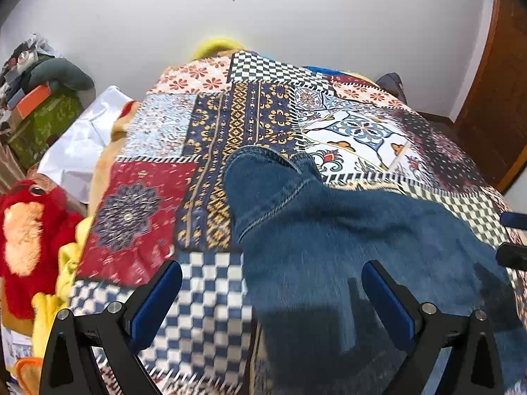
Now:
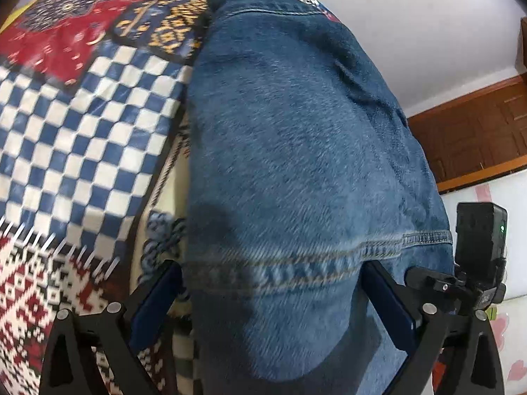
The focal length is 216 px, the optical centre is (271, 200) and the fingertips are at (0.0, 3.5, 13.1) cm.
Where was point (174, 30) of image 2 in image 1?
[220, 227]
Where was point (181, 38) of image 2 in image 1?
[228, 231]
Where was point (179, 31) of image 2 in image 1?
[223, 226]
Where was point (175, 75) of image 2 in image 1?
[239, 262]
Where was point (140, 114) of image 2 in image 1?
[228, 296]
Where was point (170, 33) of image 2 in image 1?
[218, 231]
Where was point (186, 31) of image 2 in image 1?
[228, 223]
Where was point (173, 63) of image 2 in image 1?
[234, 253]
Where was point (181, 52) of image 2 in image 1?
[234, 243]
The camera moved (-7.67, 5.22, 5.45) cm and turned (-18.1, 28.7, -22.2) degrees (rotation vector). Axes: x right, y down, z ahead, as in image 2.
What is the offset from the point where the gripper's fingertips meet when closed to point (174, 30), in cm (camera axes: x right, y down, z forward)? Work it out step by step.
Same point in image 1: (220, 227)
Lens distortion: too large to triangulate
Depth by eye ~ 11.4 cm
Right of the camera ~ -7.4 cm
Down from the camera ~ -13.0 cm
From the fingertips = (right, down, depth) - fingertips = (-7.4, -13.0, 11.4) - (0.0, 3.5, 13.1) = (-7.4, -16.5, -1.7) cm
Would closing now pinch that exact spot? no
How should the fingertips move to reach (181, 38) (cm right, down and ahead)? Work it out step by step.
Same point in image 1: (228, 231)
Lens distortion: too large to triangulate
Depth by eye ~ 11.8 cm
Right of the camera ~ -6.8 cm
Down from the camera ~ -12.3 cm
From the fingertips = (right, down, depth) - fingertips = (-6.8, -12.3, 11.8) - (0.0, 3.5, 13.1) = (-6.8, -15.8, -1.3) cm
Would closing now pinch that exact spot? no
